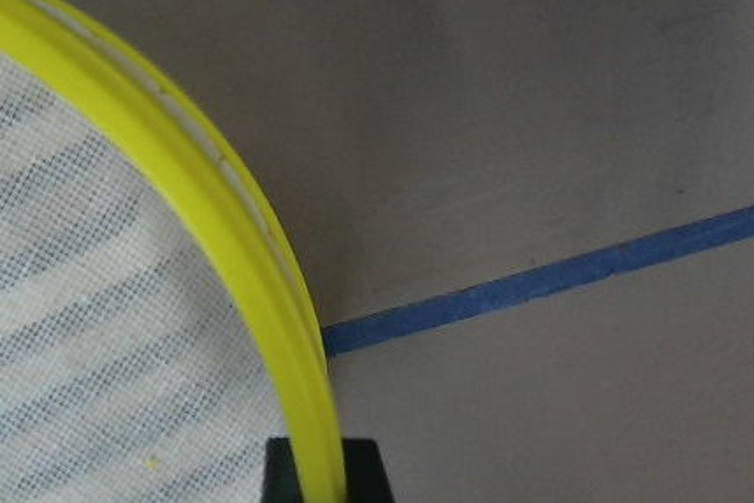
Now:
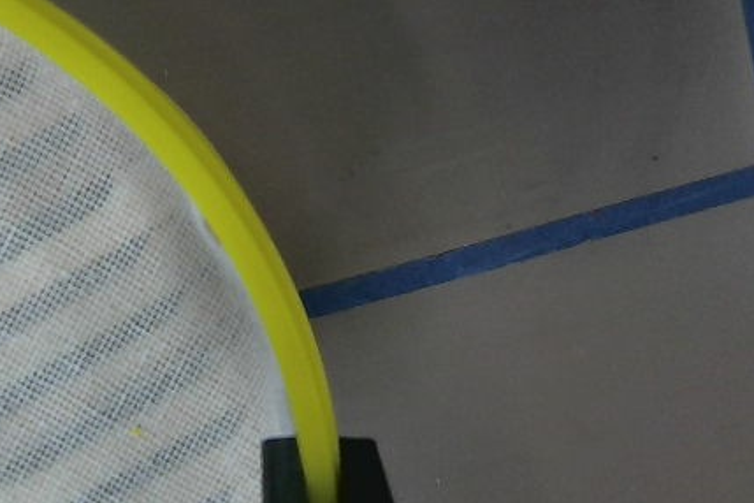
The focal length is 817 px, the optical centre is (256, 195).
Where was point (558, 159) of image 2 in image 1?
[581, 193]
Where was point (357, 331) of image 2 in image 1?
[383, 366]
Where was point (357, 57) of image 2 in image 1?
[378, 97]
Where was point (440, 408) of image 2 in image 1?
[467, 442]
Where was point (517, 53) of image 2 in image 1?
[538, 90]
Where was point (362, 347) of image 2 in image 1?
[389, 382]
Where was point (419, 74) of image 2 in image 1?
[440, 112]
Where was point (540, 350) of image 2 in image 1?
[567, 384]
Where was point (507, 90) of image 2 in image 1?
[528, 126]
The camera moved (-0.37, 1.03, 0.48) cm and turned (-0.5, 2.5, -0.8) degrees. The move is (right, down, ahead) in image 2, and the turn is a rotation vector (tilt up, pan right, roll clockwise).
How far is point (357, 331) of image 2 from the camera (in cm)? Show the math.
In image 1: (383, 366)
Lens distortion: small
Without the rotation = (383, 366) rotated by (0.5, -2.5, 0.8) degrees = (344, 359)
Disparity in y = 359 - 331 = 28 px
Pixels from centre = 359 - 195 = 164 px
Depth = (focal length * move down - pixels from centre * move ahead) / disparity = (817 * 1.03 - 164 * 0.48) / 28 = (841.51 - 78.72) / 28 = 762.79 / 28 = 27.2 cm
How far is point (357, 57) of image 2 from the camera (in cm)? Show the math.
In image 1: (378, 97)
Lens distortion: small
Without the rotation = (378, 97) rotated by (0.5, -2.5, 0.8) degrees = (343, 92)
Disparity in y = 92 - 57 = 35 px
Pixels from centre = 92 - 195 = -103 px
Depth = (focal length * move down - pixels from centre * move ahead) / disparity = (817 * 1.03 - (-103) * 0.48) / 35 = (841.51 - (-49.44)) / 35 = 890.95 / 35 = 25.5 cm
